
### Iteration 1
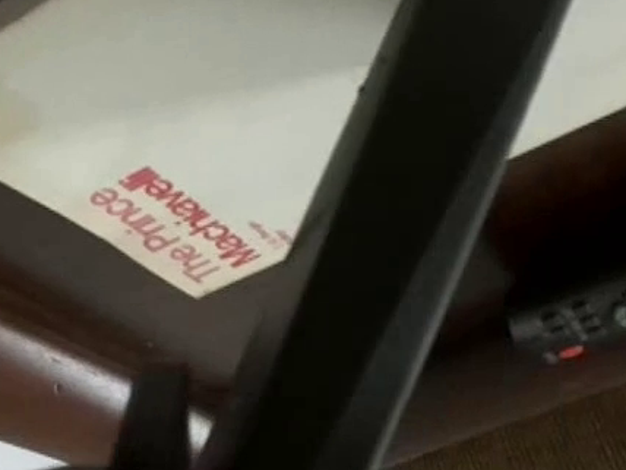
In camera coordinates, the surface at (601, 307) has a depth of 33.9 cm.

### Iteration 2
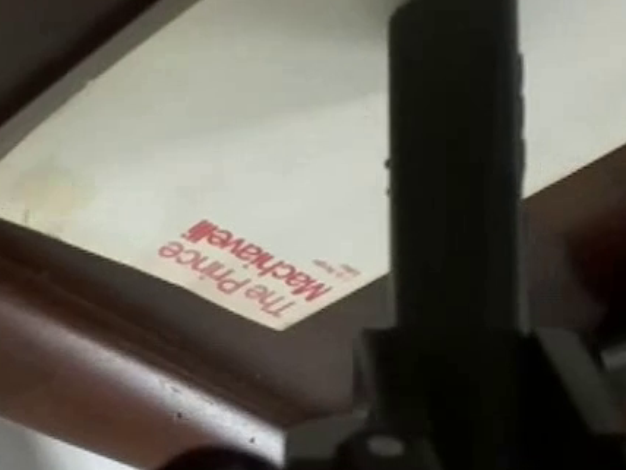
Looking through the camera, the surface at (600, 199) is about 32.1 cm away.
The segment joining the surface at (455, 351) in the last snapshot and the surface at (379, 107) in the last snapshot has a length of 10.5 cm.
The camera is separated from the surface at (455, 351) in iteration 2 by 17.2 cm.
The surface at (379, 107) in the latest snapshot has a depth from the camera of 26.4 cm.
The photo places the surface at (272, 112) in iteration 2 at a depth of 25.8 cm.
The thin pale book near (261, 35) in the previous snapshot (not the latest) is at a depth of 23.4 cm.
